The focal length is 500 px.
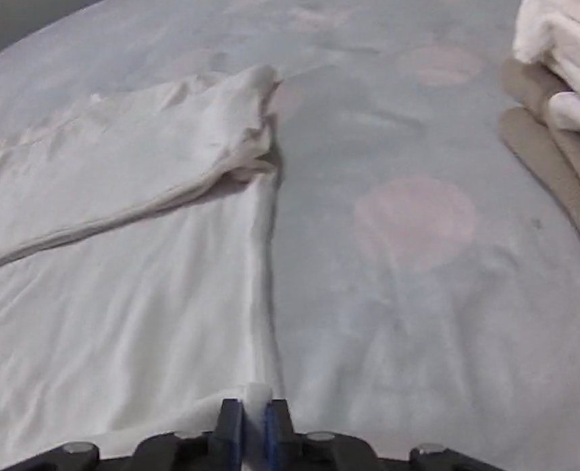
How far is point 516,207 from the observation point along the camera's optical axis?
264 millimetres

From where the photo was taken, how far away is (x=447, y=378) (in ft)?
0.672

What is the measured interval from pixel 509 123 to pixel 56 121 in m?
0.483

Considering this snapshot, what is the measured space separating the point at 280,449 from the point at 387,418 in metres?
0.117

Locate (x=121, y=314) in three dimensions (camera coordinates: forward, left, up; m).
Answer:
(0.285, 0.099, -0.045)

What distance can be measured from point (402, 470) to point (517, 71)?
0.282m

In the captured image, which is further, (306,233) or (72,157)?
(72,157)

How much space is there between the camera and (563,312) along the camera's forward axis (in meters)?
0.210

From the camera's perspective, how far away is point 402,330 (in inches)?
9.04

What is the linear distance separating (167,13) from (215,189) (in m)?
0.546

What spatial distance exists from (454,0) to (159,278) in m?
0.427

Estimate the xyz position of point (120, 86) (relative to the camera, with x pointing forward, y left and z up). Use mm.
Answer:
(558, 196, 179)

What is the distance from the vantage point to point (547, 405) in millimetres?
182

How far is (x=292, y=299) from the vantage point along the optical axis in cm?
26.1

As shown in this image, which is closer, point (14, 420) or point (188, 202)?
point (14, 420)

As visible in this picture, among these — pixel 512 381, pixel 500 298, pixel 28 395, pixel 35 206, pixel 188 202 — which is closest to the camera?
pixel 512 381

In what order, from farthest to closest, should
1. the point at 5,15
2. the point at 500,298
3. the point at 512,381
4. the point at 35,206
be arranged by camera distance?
the point at 5,15
the point at 35,206
the point at 500,298
the point at 512,381

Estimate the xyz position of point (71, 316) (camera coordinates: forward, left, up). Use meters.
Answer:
(0.296, 0.138, -0.050)

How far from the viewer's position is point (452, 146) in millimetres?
313

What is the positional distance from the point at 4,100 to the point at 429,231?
743 millimetres

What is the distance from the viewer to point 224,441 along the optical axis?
0.098 m

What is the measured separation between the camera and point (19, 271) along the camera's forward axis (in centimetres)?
34.8

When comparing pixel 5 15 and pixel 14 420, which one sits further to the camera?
pixel 5 15
